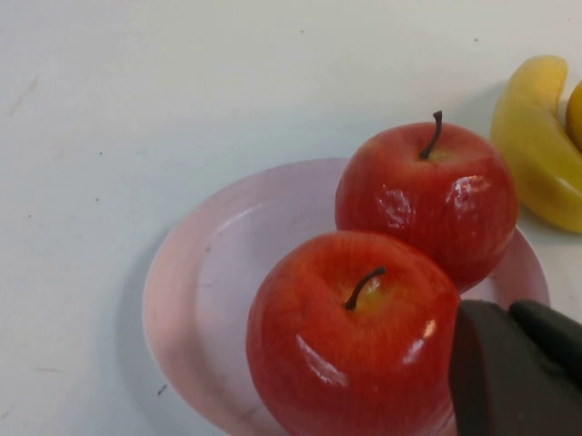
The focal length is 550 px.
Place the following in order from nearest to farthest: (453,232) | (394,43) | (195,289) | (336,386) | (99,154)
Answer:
(336,386) < (453,232) < (195,289) < (99,154) < (394,43)

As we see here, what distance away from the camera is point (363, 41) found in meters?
0.492

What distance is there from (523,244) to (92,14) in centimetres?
49.6

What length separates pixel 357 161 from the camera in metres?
0.245

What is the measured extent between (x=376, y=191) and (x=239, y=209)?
109 millimetres

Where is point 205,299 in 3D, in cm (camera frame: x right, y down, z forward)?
(-4.1, 3.5, 27.7)

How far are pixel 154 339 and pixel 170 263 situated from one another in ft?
0.154

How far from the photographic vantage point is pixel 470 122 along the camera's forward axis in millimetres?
385

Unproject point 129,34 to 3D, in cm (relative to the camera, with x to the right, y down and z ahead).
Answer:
(-15.1, -18.7, 53.1)

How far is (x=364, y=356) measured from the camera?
0.165 m

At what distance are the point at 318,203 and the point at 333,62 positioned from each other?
19.0 centimetres

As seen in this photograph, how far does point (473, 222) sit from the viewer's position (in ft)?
0.717

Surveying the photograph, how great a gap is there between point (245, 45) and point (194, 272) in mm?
284

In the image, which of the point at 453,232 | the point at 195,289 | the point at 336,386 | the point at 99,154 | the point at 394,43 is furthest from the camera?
the point at 394,43

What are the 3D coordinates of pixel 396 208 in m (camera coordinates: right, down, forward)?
(0.044, -0.009, 0.222)

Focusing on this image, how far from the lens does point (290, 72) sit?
0.458 m

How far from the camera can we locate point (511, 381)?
7.7cm

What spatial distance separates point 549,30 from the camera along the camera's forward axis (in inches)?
19.14

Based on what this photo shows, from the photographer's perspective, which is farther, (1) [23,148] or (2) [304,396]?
(1) [23,148]

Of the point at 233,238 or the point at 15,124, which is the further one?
the point at 15,124

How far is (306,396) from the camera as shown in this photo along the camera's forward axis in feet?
0.552

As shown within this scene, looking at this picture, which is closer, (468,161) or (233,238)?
(468,161)

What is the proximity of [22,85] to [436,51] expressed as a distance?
1.147 ft
